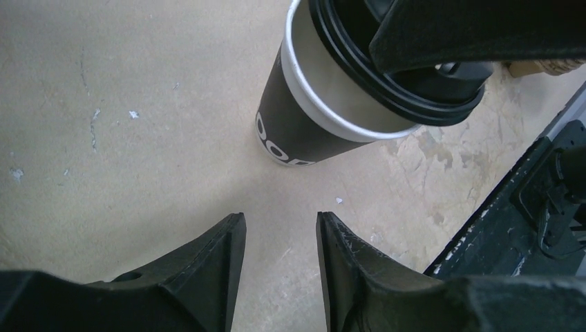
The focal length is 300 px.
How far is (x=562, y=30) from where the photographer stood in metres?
0.072

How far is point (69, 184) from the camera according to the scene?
0.178 m

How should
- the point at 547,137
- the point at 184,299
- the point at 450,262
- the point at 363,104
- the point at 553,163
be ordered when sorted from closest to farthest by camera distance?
the point at 184,299, the point at 363,104, the point at 450,262, the point at 553,163, the point at 547,137

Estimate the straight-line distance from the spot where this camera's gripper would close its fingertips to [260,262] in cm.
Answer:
7.6

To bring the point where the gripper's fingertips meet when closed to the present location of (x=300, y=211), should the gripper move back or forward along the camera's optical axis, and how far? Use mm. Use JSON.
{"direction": "forward", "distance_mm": 82}

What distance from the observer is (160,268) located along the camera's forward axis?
0.260 ft

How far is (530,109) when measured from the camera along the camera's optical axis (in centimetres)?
38.6

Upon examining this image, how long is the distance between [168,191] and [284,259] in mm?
94

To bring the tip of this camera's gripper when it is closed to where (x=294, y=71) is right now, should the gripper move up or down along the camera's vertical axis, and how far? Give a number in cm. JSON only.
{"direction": "up", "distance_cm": 6.7}

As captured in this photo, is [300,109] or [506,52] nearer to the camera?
[506,52]

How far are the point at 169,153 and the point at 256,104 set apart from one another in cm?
7.7

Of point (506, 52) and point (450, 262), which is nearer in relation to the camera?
point (506, 52)

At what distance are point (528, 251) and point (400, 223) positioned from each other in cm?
16.0

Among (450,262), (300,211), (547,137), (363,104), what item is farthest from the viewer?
(547,137)

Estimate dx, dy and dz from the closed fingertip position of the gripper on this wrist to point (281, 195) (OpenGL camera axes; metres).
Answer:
(-0.004, 0.005, -0.080)

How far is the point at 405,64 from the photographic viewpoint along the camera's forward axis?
0.345 feet

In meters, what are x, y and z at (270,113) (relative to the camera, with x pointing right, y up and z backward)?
(-0.016, 0.034, -0.179)

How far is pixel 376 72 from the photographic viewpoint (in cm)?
11.6

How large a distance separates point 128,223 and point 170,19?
15.6cm

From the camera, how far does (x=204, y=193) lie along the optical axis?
0.207m

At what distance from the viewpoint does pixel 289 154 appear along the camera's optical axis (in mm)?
198

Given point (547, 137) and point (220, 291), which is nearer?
point (220, 291)

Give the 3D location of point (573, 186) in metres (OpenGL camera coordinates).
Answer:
(0.313, -0.020, -0.332)

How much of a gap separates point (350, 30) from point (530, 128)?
378mm

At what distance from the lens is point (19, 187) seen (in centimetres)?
16.9

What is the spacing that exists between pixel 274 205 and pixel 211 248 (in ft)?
0.426

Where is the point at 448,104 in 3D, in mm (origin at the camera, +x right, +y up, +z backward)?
(63, 27, -122)
